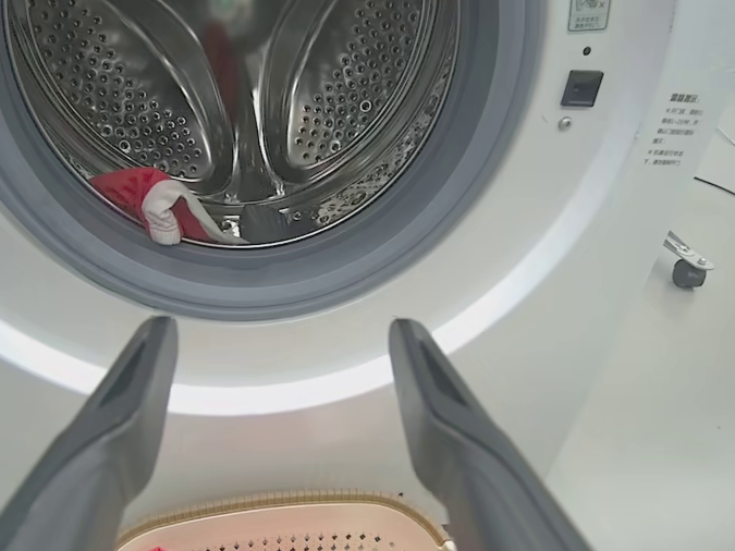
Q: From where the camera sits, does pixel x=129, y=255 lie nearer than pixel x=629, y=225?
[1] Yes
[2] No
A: 1
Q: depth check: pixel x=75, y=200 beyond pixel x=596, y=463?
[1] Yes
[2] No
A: 2
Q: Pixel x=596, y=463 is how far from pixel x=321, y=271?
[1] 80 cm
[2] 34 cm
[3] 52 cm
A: 3
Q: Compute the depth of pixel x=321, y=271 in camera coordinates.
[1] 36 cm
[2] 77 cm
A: 1
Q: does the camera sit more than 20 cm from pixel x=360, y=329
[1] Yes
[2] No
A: 1
